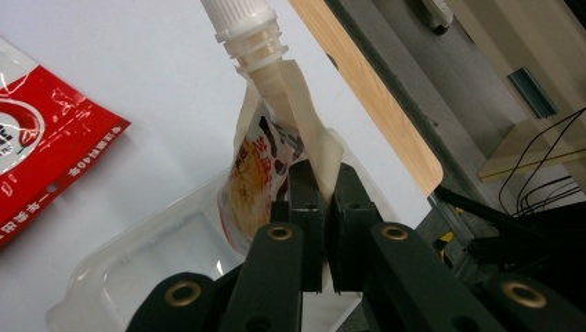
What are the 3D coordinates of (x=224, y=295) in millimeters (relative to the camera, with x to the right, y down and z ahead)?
(-14, 26, 61)

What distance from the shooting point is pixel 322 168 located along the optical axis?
90 mm

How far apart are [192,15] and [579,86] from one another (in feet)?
4.248

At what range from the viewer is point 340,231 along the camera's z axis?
7.7 cm

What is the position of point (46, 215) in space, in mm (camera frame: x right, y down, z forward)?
(-198, 40, 240)

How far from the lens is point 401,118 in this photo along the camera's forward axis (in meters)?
0.476

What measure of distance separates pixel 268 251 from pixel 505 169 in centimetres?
156.4

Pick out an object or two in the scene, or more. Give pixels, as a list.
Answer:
- clear plastic tray [140, 270]

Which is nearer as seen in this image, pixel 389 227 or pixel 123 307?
pixel 389 227

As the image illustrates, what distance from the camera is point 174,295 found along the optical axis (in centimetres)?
5.6

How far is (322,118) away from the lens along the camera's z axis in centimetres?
38.4

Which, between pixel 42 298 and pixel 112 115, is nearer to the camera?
pixel 42 298

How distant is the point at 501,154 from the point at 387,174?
138.0 centimetres

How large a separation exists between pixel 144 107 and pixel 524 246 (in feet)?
4.223

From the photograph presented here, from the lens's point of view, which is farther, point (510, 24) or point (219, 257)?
point (510, 24)

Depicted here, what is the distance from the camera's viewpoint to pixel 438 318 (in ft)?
0.152

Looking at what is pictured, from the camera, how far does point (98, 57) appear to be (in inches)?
11.61

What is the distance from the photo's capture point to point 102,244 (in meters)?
0.249
